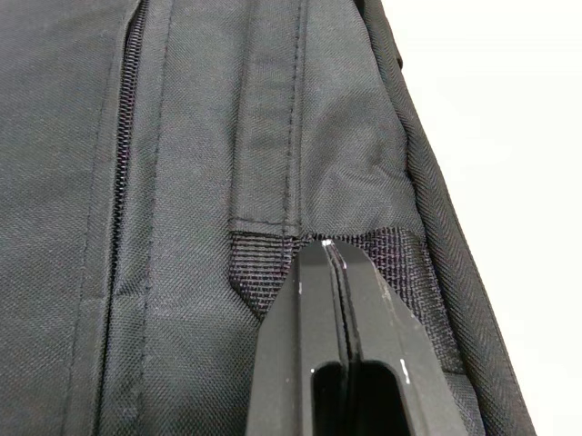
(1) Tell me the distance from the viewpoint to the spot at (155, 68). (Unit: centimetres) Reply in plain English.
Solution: The spot at (155, 68) is at a depth of 12.3 cm.
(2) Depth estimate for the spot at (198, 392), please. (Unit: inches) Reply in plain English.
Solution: The depth of the spot at (198, 392) is 3.3 in.
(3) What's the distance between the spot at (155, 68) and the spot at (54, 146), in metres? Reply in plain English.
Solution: The actual distance between the spot at (155, 68) and the spot at (54, 146) is close to 0.043 m.
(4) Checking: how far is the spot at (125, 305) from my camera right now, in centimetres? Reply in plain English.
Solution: Seen from the camera, the spot at (125, 305) lies at a depth of 8.8 cm.
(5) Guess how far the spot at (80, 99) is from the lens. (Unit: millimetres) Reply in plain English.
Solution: In camera coordinates, the spot at (80, 99) has a depth of 124 mm.
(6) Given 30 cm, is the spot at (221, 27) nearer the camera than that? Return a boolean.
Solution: True
